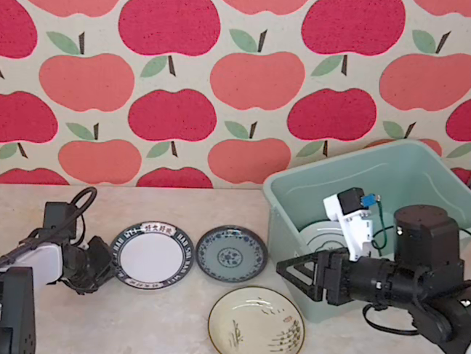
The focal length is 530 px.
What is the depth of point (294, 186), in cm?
102.1
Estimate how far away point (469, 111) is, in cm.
110.6
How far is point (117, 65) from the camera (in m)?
1.036
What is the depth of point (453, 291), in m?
0.601
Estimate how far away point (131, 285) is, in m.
1.057
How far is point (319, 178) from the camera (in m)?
1.035
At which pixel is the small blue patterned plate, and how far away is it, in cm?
(232, 254), 111.6 cm
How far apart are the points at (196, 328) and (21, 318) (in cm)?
46.3
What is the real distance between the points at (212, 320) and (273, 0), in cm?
58.7
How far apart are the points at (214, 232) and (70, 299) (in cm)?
33.1
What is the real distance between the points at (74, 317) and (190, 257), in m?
0.264
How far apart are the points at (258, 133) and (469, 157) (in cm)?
48.0
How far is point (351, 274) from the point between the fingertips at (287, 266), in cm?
10.7
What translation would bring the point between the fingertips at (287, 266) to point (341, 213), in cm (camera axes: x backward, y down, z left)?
7.0, -7.0, -5.6
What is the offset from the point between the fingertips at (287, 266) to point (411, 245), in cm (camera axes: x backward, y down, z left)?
15.4, -2.9, -11.1
